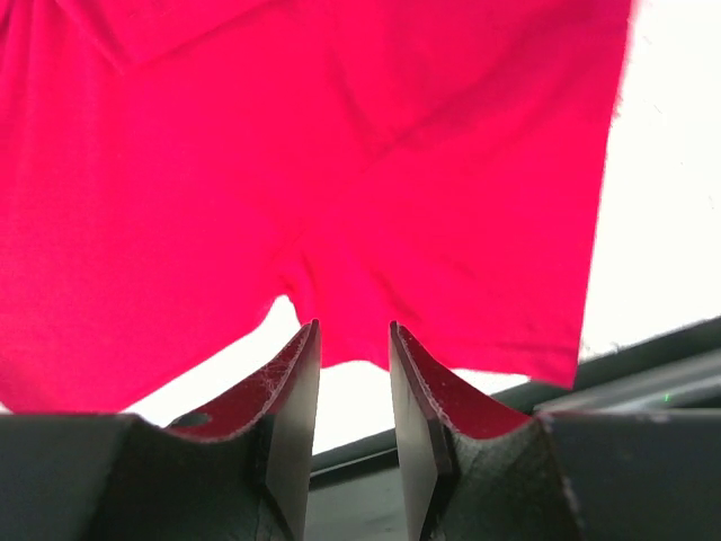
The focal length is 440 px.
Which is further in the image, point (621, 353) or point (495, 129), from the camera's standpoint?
point (621, 353)

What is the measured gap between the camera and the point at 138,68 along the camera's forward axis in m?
0.224

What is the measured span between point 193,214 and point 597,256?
0.736 feet

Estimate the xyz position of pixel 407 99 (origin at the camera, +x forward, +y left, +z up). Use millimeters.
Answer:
(200, -22, 78)

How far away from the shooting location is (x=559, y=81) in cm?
17.9

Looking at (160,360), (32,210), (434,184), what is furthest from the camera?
(160,360)

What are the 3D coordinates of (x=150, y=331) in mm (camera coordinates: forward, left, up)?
(332, 158, -46)

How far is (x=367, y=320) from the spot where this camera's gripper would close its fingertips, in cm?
12.0

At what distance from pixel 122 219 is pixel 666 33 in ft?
0.979

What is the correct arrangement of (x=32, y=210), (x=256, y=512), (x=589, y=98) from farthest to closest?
(x=32, y=210) → (x=589, y=98) → (x=256, y=512)

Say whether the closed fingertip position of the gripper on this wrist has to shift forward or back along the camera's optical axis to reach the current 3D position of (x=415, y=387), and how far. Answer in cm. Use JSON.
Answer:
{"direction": "back", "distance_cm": 5.9}

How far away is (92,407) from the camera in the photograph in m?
0.411

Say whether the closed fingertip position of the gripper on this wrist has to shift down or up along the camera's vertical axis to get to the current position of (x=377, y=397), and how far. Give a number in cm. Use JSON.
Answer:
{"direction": "down", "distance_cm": 6.6}

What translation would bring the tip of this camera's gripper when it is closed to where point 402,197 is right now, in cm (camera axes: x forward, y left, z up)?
(7.4, -2.4, 5.8)

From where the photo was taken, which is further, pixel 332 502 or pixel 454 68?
pixel 332 502

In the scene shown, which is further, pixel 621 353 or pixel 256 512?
pixel 621 353

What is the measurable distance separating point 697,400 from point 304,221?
234 millimetres

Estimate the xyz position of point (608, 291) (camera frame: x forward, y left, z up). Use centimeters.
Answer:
(22.1, -12.6, -1.0)

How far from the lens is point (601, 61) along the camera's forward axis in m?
0.172

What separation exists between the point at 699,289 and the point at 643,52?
0.114 metres

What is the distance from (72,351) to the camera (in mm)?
373

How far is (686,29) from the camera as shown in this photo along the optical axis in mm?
163

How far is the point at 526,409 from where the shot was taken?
283 mm

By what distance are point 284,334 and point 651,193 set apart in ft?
0.723

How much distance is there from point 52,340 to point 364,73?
0.351m

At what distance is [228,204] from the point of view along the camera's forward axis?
25.4cm

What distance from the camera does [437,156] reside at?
0.208m
